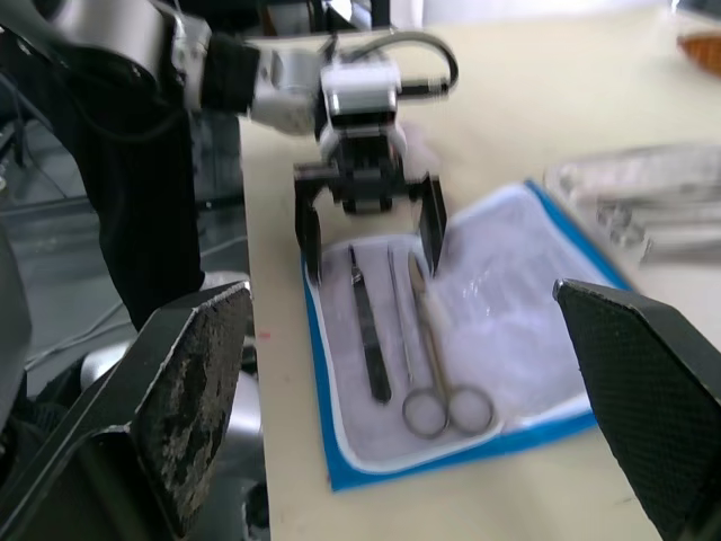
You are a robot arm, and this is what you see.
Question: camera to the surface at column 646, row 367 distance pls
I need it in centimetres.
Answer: 6.9cm

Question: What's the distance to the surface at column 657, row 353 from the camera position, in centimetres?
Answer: 6.7cm

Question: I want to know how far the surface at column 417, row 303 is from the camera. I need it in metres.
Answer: 0.277m

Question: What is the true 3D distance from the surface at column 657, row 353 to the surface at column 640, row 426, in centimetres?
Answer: 1.4cm

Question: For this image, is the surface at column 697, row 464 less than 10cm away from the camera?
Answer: yep

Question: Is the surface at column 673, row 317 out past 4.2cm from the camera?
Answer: yep

